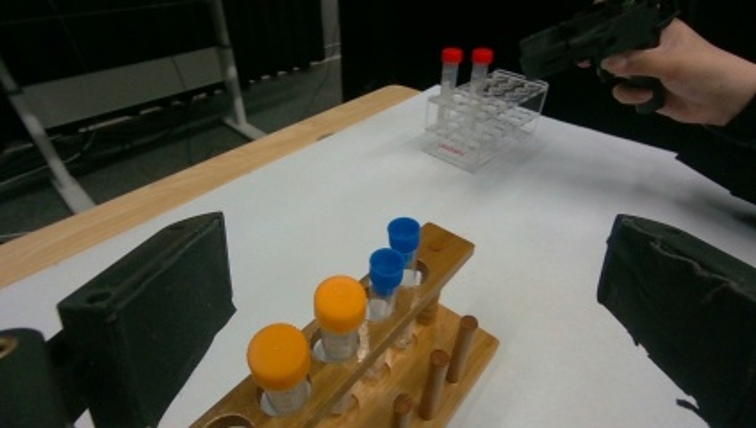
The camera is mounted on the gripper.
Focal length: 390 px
1. To bring the blue cap near (387, 259) over to the orange-capped tube near (279, 348), does the robot need to move it down or up in the image?
Down.
2. which direction in depth does the red cap near (451, 54) travel to get to the orange-capped tube near (279, 348): farther from the camera or closer to it?
Closer.
3. does moving the red cap near (451, 54) to the blue cap near (387, 259) mean bringing it closer to the camera or farther from the camera?
Closer.
4. Toward which side of the frame must the red cap near (451, 54) be moved to get to the orange-capped tube near (279, 348)? Say left or right.
Left.
5. Which way does the red cap near (451, 54) have to go in the picture to reach the orange-capped tube near (279, 348)? Up or down?
Down.
